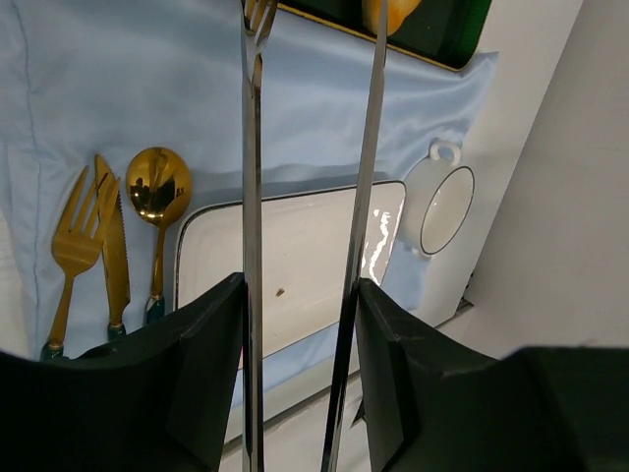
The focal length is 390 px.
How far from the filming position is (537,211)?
75.2 centimetres

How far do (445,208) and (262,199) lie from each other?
0.868ft

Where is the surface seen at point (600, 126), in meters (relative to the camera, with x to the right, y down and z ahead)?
(0.498, -0.197, 0.663)

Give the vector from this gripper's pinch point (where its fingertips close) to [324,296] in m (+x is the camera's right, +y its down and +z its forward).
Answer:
(0.017, 0.041, 0.247)

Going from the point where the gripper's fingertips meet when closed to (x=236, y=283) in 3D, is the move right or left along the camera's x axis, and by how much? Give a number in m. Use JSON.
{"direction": "left", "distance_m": 0.021}

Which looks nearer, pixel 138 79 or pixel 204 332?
pixel 204 332

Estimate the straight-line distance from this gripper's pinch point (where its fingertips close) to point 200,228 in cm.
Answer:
11.6

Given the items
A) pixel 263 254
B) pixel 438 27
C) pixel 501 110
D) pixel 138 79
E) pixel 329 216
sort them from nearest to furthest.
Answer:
1. pixel 138 79
2. pixel 263 254
3. pixel 329 216
4. pixel 438 27
5. pixel 501 110

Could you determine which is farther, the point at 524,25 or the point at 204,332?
the point at 524,25

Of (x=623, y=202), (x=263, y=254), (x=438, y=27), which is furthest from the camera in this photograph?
(x=623, y=202)

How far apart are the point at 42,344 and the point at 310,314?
22.4cm

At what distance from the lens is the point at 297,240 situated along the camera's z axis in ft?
1.087

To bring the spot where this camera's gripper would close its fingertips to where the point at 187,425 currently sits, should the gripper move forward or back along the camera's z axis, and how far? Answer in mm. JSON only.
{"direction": "back", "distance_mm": 68}

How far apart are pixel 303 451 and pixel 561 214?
623 mm

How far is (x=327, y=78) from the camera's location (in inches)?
11.27

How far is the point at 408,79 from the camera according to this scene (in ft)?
1.108

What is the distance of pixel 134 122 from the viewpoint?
0.699 ft

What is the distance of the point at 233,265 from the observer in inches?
11.18

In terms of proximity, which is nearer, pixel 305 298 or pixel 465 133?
pixel 305 298

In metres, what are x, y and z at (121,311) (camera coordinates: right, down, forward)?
(-0.128, 0.047, 0.255)

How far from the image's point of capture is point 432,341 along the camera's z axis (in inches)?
3.24

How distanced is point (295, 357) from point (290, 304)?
0.087m

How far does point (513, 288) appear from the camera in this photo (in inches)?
31.67

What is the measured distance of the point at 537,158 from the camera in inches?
29.13

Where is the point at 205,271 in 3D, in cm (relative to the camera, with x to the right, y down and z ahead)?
(-7.4, 2.2, 26.3)

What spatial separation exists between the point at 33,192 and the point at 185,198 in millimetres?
83

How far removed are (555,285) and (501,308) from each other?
121mm
